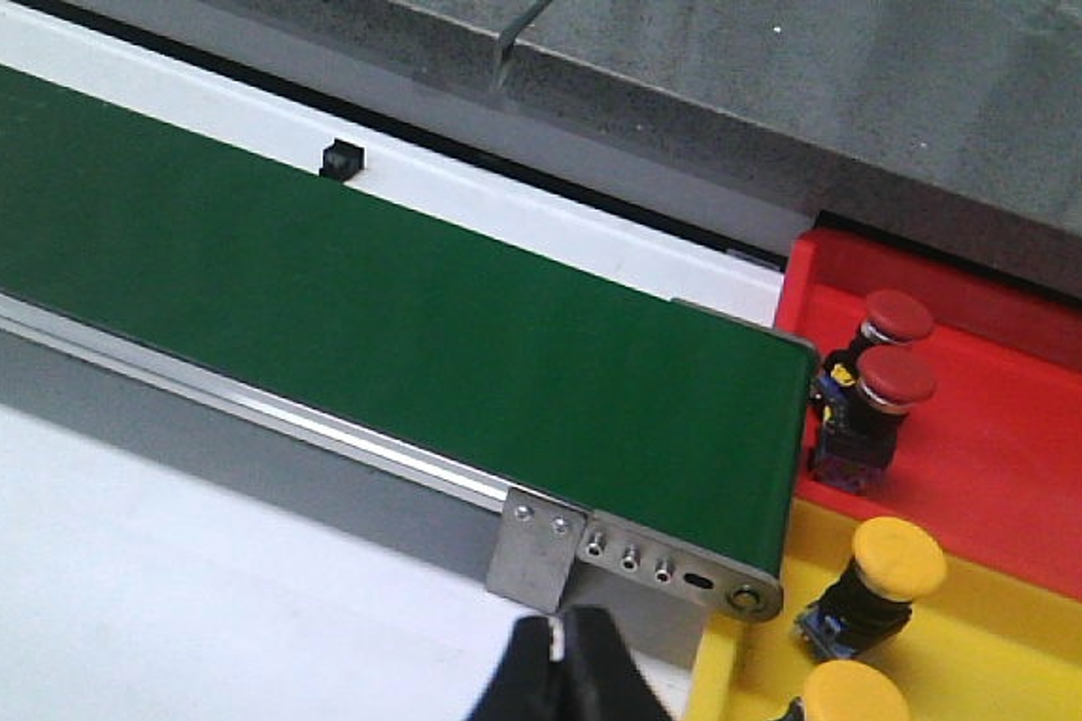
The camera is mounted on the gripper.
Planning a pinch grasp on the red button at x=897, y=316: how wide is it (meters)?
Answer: Around 0.036m
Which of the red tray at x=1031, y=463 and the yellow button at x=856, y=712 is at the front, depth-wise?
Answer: The yellow button
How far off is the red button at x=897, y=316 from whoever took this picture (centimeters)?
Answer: Around 48.0cm
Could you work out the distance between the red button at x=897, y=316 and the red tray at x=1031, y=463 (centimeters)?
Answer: Around 13.6cm
